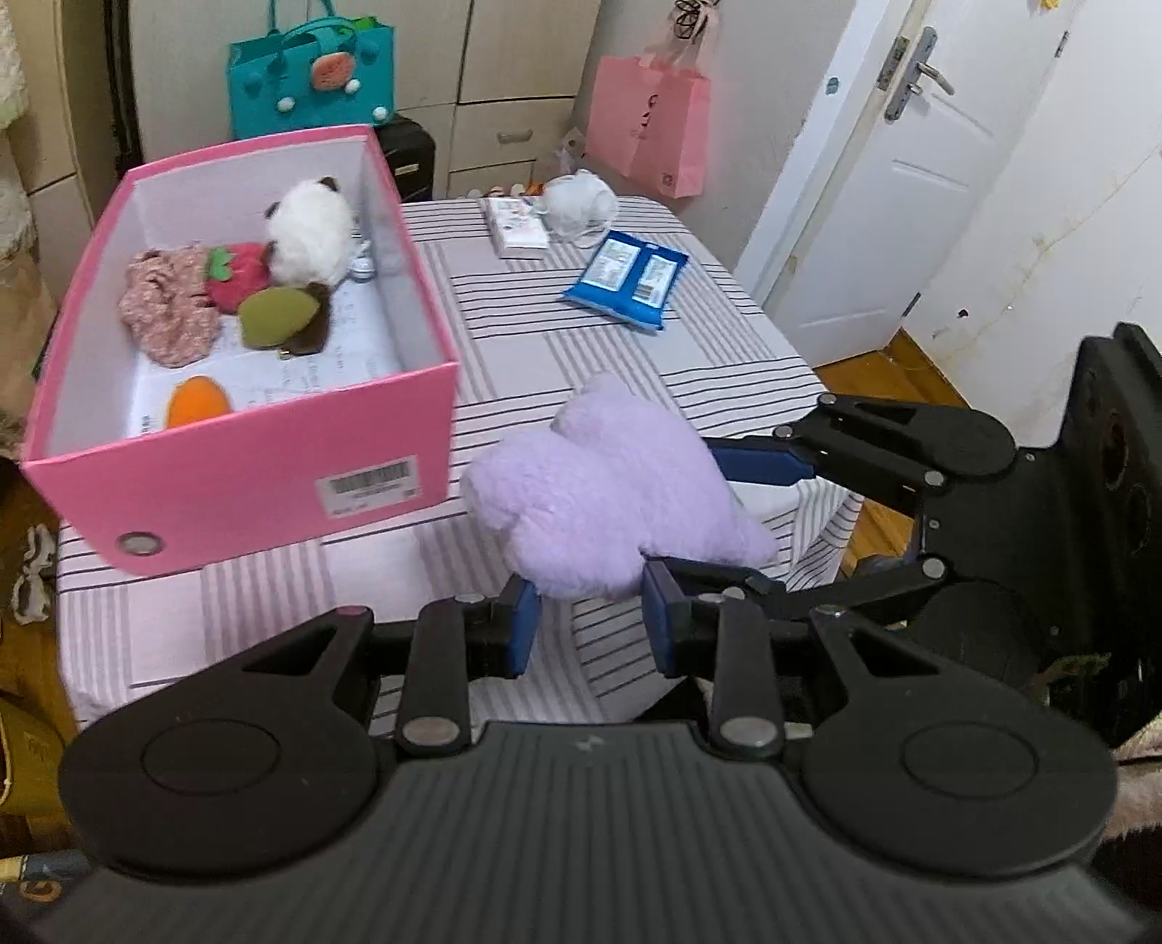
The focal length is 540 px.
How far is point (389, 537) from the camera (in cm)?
27.6
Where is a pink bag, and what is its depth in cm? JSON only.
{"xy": [651, 106], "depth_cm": 95.4}
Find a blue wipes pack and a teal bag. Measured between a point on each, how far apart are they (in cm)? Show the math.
Blue wipes pack: pixel (627, 279), depth ≈ 43.9 cm
Teal bag: pixel (320, 73), depth ≈ 63.2 cm
Gap across the image ≈ 64.5 cm
Depth gap = 63.2 - 43.9 = 19.3 cm
Distance = √(gap across the image² + depth gap²) = √(64.5² + 19.3²) = 67.3 cm
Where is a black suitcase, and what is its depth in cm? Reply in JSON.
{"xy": [409, 149], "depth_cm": 85.1}
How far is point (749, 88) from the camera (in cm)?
81.8
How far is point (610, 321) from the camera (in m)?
0.429
